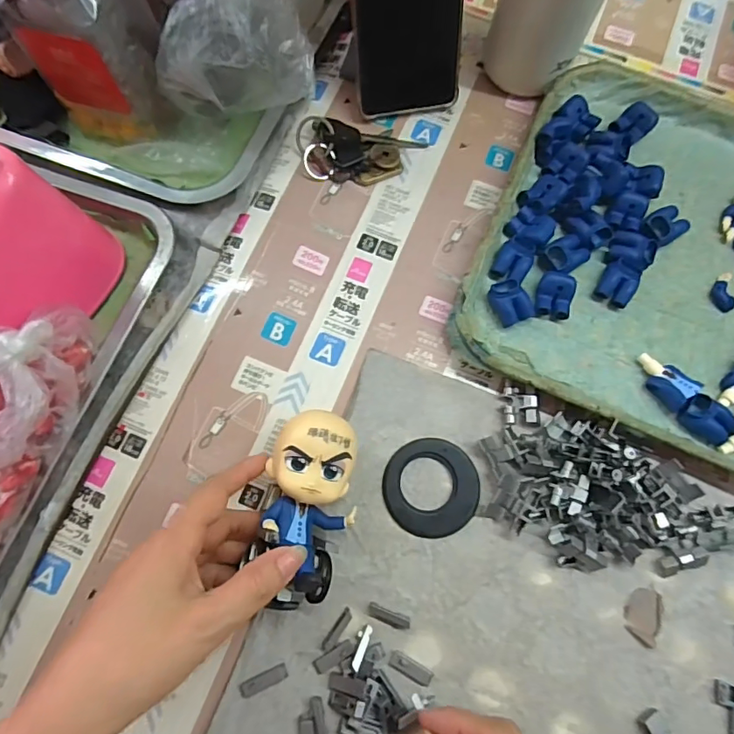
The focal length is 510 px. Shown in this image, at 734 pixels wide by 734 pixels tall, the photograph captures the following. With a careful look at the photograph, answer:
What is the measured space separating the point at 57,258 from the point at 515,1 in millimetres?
342

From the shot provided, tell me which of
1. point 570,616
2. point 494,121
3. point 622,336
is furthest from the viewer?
point 494,121

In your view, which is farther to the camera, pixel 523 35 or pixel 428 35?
pixel 428 35

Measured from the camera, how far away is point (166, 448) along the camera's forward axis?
321 millimetres

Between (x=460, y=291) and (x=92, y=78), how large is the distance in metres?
0.279

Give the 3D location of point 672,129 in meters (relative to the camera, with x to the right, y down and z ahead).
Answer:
(0.233, -0.181, 0.387)

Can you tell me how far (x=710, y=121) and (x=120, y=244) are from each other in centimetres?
44.4

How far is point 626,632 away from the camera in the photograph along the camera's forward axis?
295 mm

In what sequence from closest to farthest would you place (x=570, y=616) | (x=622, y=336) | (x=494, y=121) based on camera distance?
(x=570, y=616) → (x=622, y=336) → (x=494, y=121)

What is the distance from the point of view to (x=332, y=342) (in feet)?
1.135

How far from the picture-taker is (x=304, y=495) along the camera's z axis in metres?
0.271

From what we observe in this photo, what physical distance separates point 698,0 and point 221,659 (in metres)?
0.620

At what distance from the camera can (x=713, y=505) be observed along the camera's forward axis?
12.26 inches

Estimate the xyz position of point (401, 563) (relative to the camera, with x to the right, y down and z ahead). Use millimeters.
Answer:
(21, 118, 306)

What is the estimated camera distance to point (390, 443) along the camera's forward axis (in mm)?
326

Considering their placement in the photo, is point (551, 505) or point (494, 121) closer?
point (551, 505)

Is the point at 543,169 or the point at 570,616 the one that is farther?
the point at 543,169

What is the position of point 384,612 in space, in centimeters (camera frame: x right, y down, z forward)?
(1.0, 14.4, 29.6)

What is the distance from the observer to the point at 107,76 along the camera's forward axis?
33.1cm

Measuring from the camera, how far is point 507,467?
1.055ft

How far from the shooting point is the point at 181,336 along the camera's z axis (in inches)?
13.52

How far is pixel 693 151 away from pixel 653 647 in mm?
347

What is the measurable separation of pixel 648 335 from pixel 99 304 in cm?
37.5
